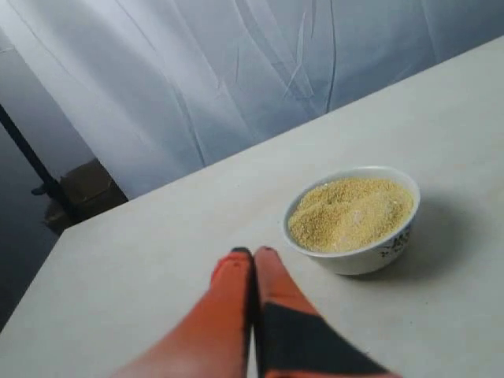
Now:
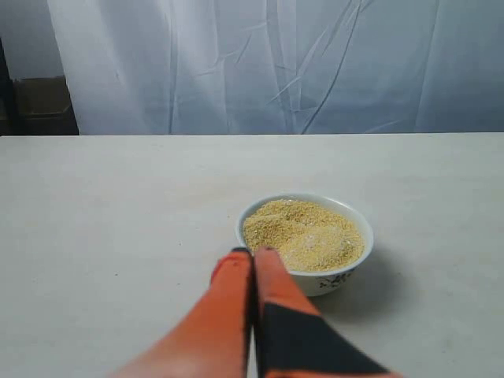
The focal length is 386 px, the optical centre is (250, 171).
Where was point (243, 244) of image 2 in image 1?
[293, 244]
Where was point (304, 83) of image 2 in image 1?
[307, 68]
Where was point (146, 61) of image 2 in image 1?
[158, 113]
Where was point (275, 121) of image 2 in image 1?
[295, 115]
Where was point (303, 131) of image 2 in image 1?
[326, 111]
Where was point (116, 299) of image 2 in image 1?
hidden
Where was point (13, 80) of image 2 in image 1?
[58, 178]
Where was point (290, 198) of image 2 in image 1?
[325, 183]
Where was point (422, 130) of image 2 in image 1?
[444, 59]
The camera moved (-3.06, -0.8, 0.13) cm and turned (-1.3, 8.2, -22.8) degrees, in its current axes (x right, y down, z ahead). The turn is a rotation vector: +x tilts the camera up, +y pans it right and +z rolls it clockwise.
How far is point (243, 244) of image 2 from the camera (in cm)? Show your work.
Match in image 1: (293, 244)
Lens distortion: small
Corrected for the turn = (293, 244) rotated by (1.3, -8.2, 22.8) degrees = (209, 235)
Parallax in x = 209 - 243 = -34 px
Pixels from centre = 209 - 250 = -41 px
Depth = (focal length · move right - pixels from centre · move ahead) / parallax = (386 · (-3.06) - (-41) · 0.13) / (-34) = (-1181.16 - (-5.33)) / (-34) = -1175.83 / (-34) = 34.6 cm
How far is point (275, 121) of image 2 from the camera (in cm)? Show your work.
Match in image 1: (295, 115)
Lens distortion: small
Corrected for the turn = (295, 115) rotated by (1.3, -8.2, 22.8) degrees = (261, 118)
Parallax in x = 261 - 275 = -14 px
Pixels from centre = 261 - 250 = 11 px
Depth = (focal length · move right - pixels from centre · move ahead) / parallax = (386 · (-3.06) - 11 · 0.13) / (-14) = (-1181.16 - 1.43) / (-14) = -1182.59 / (-14) = 84.5 cm
